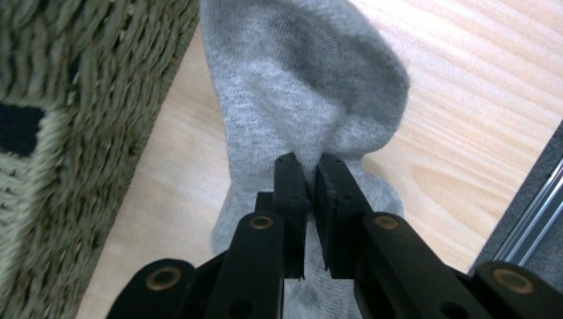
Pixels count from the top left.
How far into the scene is the spot at pixel (219, 173), counting from the camera? Use centimeters. Just the number.
Answer: 15.6
Compute the depth of the grey sock located at (299, 85) in camera coordinates. Use centimeters. Just the number.
Answer: 10.3
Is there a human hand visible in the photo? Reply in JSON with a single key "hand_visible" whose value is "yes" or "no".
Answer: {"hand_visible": "no"}
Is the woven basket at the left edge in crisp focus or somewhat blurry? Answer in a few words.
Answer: Somewhat blurry
the depth at the spot at pixel (90, 170)? Use centimeters. Just the number.
Answer: 11.5
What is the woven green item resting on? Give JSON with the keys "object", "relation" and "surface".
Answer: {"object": "woven green basket", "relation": "on", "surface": "light wood-grain surface"}
